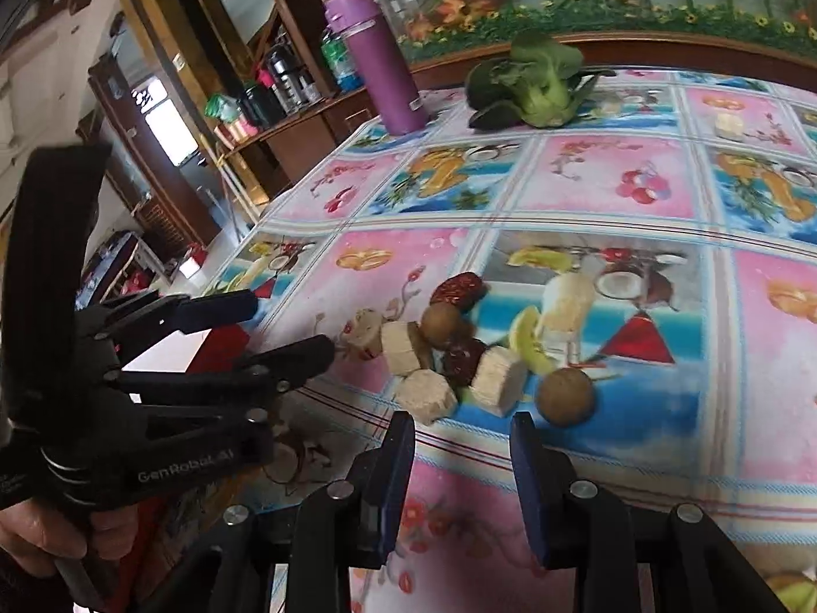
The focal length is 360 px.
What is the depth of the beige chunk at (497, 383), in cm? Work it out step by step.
Real size ≈ 2.5 cm
Opposite edges: (488, 411), (510, 350)
Size in the image = sqrt((510 - 488)^2 + (411 - 350)^2) = 65 px
Distance from the camera = focal length * real size / size in the image = 360 * 2.5 / 65 = 13.8 cm
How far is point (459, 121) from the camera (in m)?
0.392
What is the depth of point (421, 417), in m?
0.150
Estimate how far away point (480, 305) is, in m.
0.189
